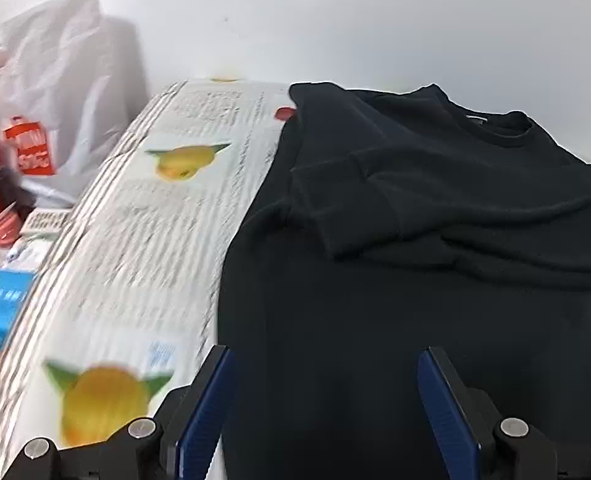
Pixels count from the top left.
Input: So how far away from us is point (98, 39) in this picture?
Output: ~41.1 centimeters.
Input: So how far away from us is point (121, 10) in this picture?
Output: ~43.9 centimeters.
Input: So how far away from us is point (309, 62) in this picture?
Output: ~49.7 centimeters.
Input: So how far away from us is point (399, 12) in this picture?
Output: ~43.7 centimeters.
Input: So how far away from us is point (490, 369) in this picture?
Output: ~20.6 centimeters.
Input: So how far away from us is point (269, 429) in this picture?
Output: ~17.2 centimeters.
